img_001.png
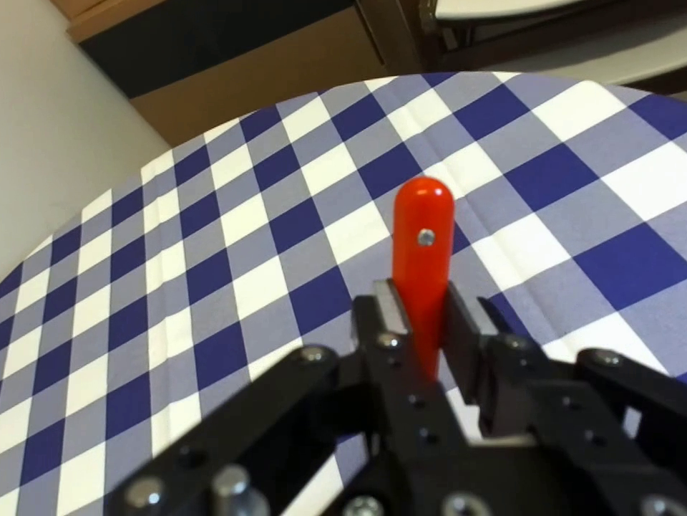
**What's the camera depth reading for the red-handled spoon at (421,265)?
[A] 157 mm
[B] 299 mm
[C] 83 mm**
A

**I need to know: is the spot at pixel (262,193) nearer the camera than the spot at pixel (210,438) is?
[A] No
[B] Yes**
A

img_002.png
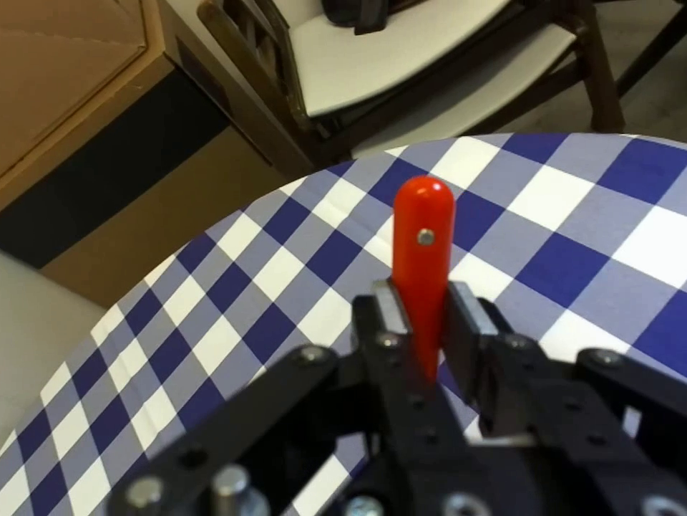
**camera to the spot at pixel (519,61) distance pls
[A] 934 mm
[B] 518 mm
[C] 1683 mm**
A

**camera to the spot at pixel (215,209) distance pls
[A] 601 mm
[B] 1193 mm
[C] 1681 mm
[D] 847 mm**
B

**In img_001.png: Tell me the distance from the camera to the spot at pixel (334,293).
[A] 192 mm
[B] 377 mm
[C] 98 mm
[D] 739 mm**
B

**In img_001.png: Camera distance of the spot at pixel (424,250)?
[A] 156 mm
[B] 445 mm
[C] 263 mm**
A

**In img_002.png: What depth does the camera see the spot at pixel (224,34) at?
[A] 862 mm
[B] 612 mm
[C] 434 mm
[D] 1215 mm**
A

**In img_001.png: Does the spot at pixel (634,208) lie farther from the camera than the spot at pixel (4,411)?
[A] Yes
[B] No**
B

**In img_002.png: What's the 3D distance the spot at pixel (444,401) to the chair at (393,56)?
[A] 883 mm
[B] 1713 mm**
A

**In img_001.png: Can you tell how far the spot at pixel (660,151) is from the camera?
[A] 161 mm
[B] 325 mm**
B

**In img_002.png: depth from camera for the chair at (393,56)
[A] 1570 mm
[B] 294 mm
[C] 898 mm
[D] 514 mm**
C

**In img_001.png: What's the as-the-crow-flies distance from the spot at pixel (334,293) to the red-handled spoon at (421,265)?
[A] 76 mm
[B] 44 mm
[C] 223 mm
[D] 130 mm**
C

